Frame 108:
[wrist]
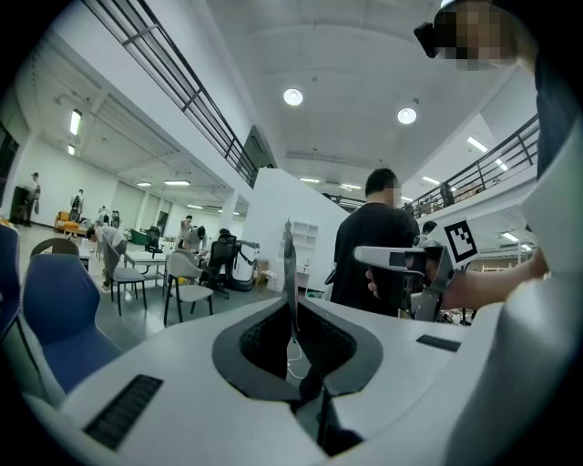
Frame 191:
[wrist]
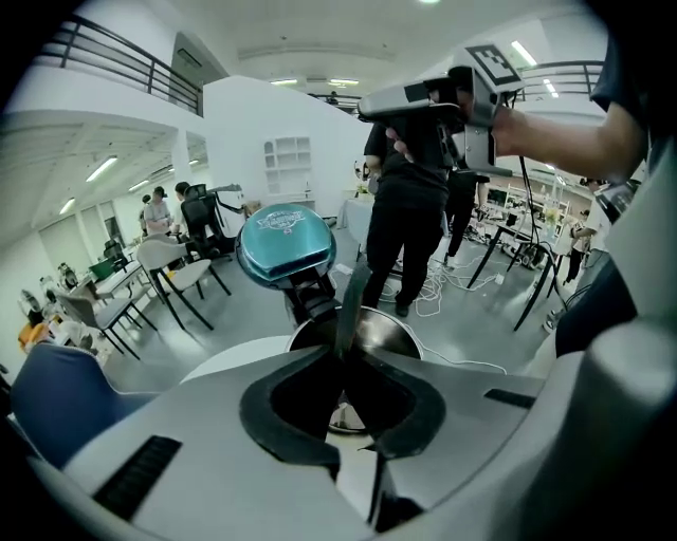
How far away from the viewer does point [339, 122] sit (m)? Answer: 3.11 metres
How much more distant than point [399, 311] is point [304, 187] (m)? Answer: 2.30 metres
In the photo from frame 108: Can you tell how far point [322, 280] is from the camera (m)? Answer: 4.09 metres
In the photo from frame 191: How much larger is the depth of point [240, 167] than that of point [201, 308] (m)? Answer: 1.63 metres
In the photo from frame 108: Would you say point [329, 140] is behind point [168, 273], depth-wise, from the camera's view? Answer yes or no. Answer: Yes
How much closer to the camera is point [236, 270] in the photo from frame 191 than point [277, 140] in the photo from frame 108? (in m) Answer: 4.01 metres
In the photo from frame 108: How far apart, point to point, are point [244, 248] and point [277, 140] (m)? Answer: 5.79 metres
